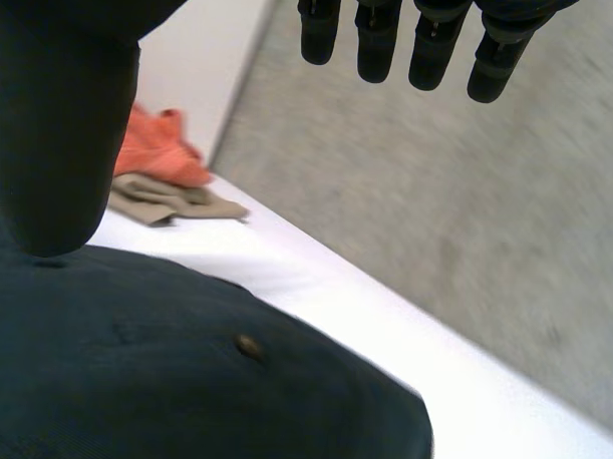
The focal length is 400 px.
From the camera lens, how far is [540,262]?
1.849ft

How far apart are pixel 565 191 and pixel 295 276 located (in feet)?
1.288

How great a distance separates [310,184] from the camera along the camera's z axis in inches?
31.61

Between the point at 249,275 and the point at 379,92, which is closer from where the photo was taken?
the point at 249,275

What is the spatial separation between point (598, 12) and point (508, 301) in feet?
1.369

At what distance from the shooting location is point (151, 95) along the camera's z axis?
0.837 metres

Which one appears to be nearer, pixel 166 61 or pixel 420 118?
pixel 420 118

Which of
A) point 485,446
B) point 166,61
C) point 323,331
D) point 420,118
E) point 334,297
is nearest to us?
point 485,446

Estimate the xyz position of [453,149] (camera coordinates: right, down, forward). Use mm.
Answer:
(239, -129, 640)

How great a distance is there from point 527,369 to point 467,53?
1.615 feet

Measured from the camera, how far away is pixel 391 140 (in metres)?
0.703

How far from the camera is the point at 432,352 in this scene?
0.508 meters

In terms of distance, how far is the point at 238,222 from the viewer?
65.6 centimetres

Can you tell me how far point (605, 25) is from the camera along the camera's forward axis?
0.529 metres

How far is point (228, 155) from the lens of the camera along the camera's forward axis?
3.111 feet

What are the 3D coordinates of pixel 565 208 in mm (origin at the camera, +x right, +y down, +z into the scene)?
(359, -29, 548)

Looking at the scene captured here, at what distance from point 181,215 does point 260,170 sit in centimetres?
35.4

